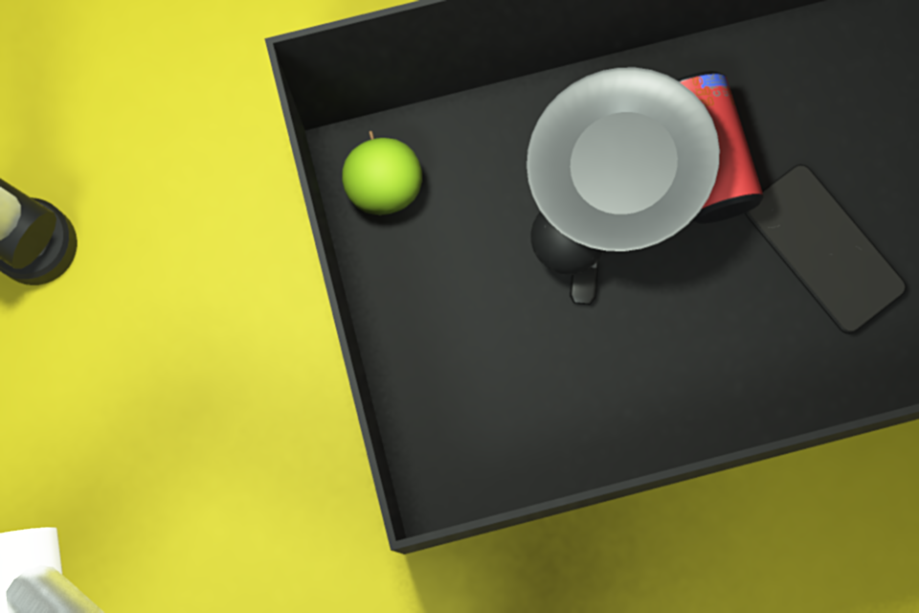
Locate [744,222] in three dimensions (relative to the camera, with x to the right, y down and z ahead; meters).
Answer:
(0.258, -0.076, 1.272)

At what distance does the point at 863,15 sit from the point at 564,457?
49.9cm

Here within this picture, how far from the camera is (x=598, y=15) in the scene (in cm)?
119.9

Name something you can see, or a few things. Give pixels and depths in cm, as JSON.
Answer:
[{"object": "phone", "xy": [826, 249], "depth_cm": 125.8}]

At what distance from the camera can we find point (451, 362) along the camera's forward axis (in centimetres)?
124.9

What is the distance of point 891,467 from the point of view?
4.043 ft

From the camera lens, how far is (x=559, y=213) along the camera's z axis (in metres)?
1.20

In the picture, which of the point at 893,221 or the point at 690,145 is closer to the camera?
the point at 690,145

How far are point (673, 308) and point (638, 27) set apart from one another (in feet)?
0.83

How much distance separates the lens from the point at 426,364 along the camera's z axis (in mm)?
1249

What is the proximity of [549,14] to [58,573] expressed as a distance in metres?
0.60

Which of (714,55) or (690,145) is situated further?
(714,55)

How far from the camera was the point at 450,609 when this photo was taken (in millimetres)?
1212

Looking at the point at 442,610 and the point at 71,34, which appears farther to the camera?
the point at 71,34

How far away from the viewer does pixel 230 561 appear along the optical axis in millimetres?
1221

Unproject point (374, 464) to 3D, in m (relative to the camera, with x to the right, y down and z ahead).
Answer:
(-0.061, 0.114, 1.017)

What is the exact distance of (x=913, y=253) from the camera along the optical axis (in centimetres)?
126.5

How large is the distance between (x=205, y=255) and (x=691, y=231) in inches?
17.35
